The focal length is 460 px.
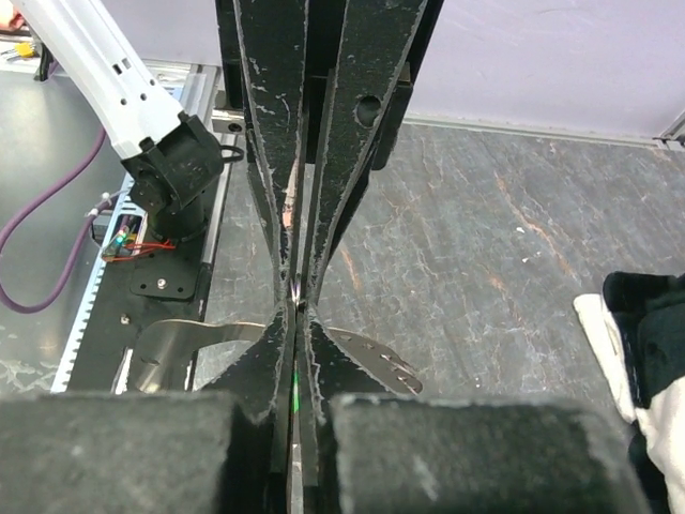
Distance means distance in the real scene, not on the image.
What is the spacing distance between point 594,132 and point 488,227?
0.322 meters

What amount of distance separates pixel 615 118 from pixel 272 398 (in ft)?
2.943

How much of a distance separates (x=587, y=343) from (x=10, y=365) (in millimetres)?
606

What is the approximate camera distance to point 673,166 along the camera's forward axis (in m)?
0.735

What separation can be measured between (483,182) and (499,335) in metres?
0.230

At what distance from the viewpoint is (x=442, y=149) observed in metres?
0.680

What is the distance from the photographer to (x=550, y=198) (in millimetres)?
658

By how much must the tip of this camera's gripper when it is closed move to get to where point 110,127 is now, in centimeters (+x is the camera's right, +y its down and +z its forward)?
(-19.0, -13.1, 24.3)

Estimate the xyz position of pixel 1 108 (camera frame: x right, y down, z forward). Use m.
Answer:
(-0.470, -0.205, 0.594)

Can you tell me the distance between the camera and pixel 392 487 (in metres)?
0.030

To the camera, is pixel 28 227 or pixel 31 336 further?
pixel 28 227

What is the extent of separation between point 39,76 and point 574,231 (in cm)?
77.7

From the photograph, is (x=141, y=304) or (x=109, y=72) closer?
(x=109, y=72)

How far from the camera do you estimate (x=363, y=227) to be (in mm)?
580

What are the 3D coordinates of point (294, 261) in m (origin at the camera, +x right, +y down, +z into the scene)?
(-0.016, 0.002, 0.153)

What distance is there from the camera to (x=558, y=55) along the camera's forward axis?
0.704 m

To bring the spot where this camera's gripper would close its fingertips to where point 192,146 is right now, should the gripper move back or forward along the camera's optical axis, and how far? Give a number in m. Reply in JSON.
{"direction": "forward", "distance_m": 0.278}

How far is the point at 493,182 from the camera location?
2.162ft

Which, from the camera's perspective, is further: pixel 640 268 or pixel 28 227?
pixel 640 268

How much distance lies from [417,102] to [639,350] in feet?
1.583

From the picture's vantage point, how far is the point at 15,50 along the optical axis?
655 mm

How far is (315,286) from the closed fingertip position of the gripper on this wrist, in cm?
1.1

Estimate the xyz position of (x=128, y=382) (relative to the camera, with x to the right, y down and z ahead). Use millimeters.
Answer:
(-206, 122, 428)

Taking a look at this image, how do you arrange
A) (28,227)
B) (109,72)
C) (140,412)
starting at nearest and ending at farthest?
(140,412)
(109,72)
(28,227)

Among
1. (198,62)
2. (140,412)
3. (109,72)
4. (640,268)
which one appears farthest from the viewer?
(198,62)

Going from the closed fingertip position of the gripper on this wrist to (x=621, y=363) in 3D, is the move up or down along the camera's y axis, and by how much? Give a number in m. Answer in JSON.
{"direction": "down", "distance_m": 0.095}

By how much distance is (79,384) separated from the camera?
0.420m
